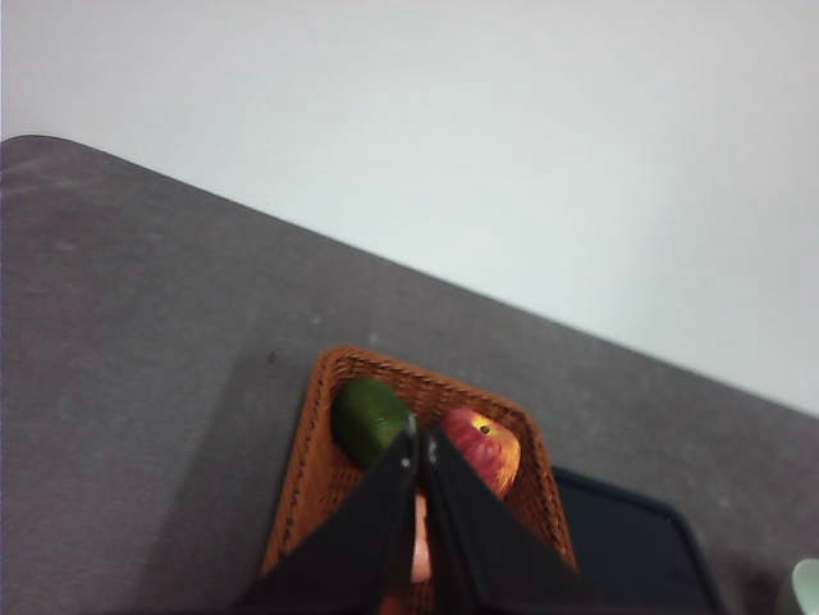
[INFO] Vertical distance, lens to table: 340 mm.
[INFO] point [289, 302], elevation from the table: 0 mm.
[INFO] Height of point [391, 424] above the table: 62 mm.
